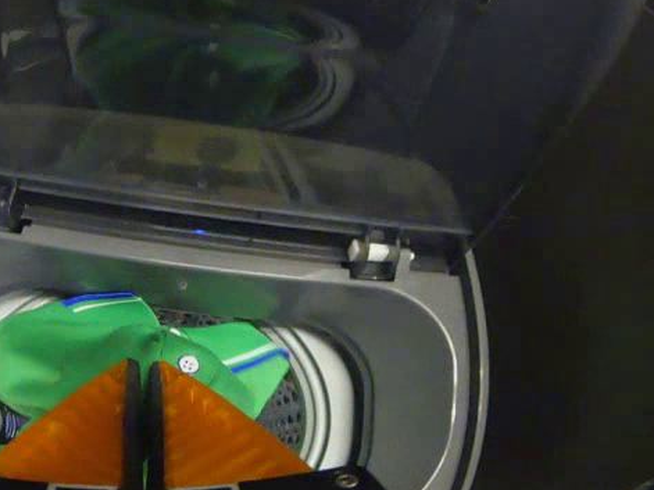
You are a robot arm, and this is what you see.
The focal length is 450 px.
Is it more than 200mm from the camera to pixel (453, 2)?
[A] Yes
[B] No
B

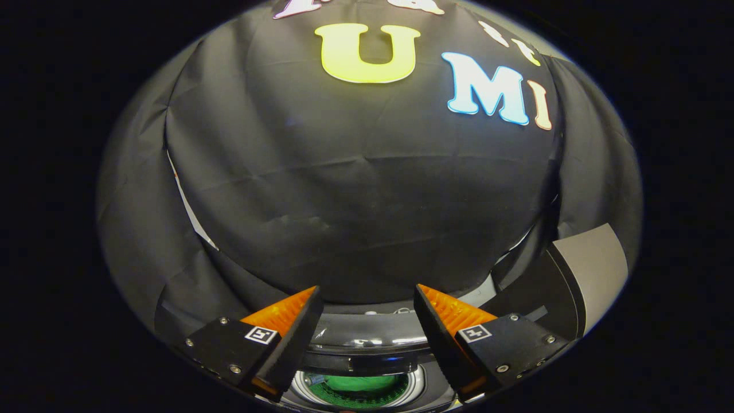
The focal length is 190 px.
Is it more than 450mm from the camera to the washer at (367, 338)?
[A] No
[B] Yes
A

